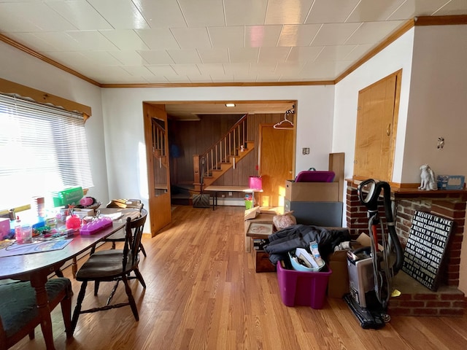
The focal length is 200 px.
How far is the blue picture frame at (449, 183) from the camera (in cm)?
162.3
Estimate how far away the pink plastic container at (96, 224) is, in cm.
162.3
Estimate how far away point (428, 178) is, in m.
1.622
